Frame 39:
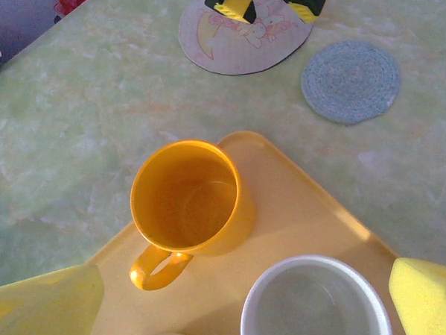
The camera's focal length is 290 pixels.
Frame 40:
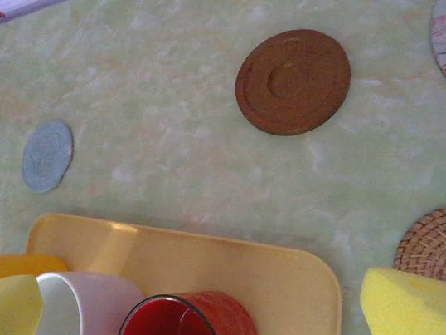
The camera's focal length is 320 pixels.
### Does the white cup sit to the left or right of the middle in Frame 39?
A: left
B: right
B

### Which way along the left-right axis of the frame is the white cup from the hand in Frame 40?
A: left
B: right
A

